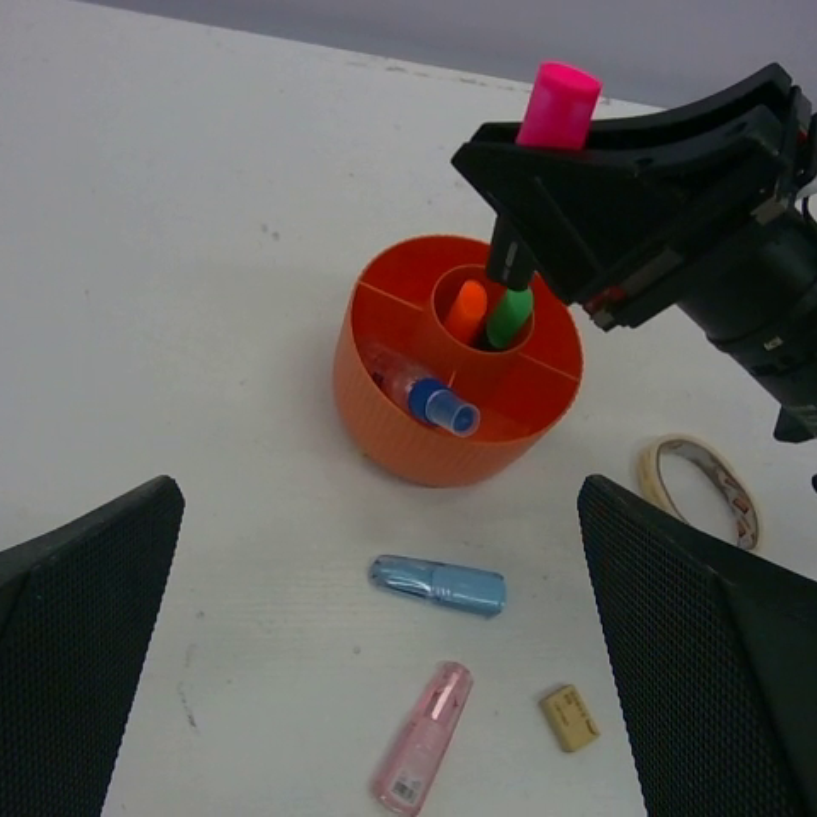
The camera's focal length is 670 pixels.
The tan block is at a depth of 15.4 inches.
Given the pink capsule at pixel x=422, y=737 and the pink highlighter at pixel x=557, y=102, the farther one from the lens is the pink capsule.
The actual distance between the blue capsule at pixel x=438, y=586 and the tan block at pixel x=569, y=717 is close to 4.3 inches.
Looking through the camera, the orange highlighter at pixel x=467, y=310 is about 14.1 inches away.
The distance from the camera to the blue capsule at pixel x=438, y=586 is 16.0 inches.
The straight-line distance between the pink capsule at pixel x=422, y=737 and the orange organiser at pixel x=416, y=426 is 6.8 inches.
End to end, the blue capsule at pixel x=438, y=586 spans about 3.4 inches.
